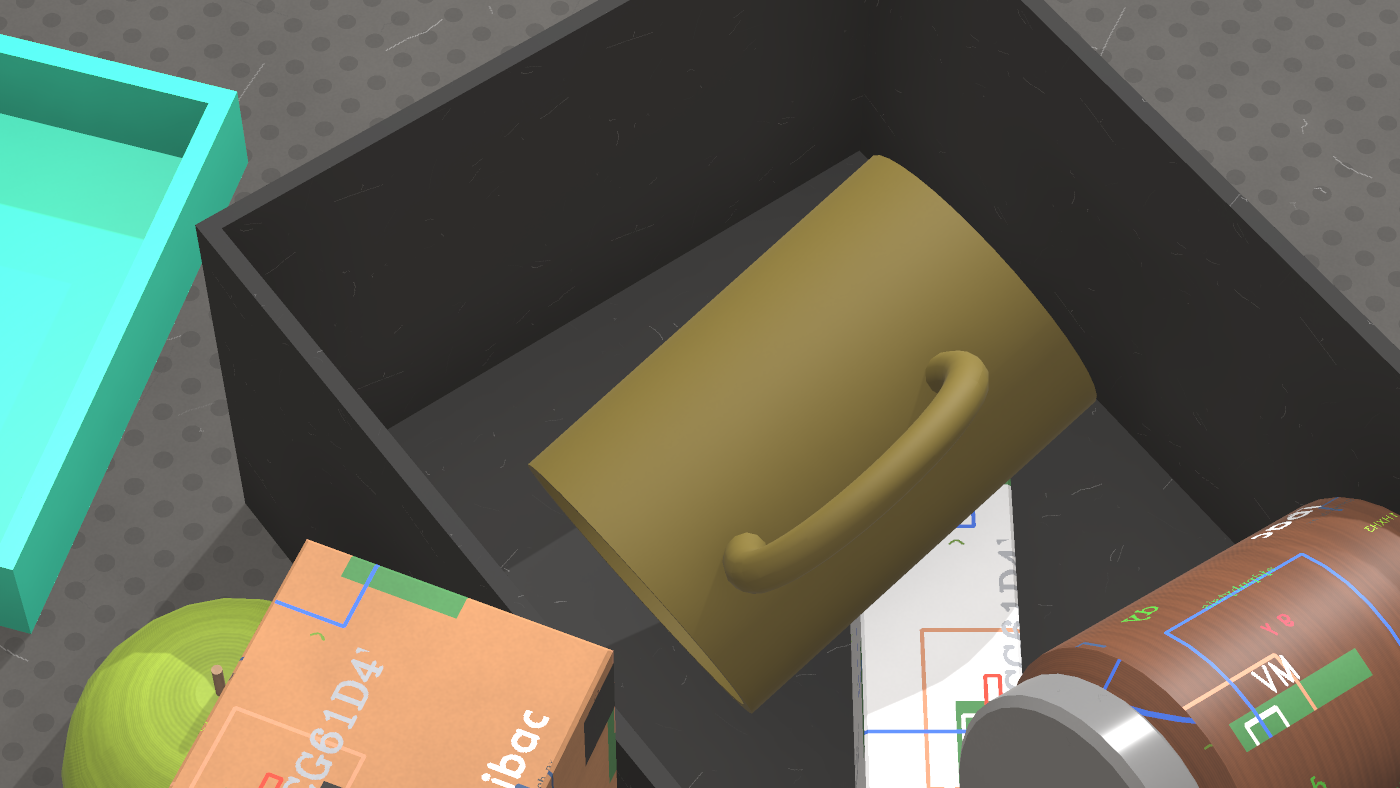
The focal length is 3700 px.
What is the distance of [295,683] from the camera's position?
680mm

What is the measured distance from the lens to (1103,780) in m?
0.779

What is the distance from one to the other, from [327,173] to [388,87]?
169 millimetres

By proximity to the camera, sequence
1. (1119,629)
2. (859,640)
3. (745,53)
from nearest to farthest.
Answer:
1. (1119,629)
2. (859,640)
3. (745,53)

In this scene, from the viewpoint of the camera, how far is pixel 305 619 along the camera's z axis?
0.688 m

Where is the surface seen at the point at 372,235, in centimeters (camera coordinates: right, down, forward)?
(-7.9, -3.8, 88.9)

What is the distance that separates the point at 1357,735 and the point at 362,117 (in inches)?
14.02

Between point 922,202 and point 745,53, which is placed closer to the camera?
point 922,202

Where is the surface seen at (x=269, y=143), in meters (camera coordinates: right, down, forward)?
(-0.118, -0.069, 1.013)

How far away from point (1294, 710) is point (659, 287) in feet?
0.840

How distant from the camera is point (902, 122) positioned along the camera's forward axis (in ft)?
3.205

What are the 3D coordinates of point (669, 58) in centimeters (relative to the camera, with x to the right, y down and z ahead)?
(-0.8, -8.3, 91.6)

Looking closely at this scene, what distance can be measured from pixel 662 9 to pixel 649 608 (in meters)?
0.147

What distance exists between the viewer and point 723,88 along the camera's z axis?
0.942m

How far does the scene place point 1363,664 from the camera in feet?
2.628

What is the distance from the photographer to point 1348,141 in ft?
3.331

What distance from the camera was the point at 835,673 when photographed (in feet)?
3.011

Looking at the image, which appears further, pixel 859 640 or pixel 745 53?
pixel 745 53

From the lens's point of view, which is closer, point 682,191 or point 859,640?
point 859,640

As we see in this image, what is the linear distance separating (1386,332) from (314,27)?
0.308 metres

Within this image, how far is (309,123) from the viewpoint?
1.017 metres

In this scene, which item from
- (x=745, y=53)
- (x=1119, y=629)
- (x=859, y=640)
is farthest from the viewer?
(x=745, y=53)

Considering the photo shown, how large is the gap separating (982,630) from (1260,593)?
8.5 cm
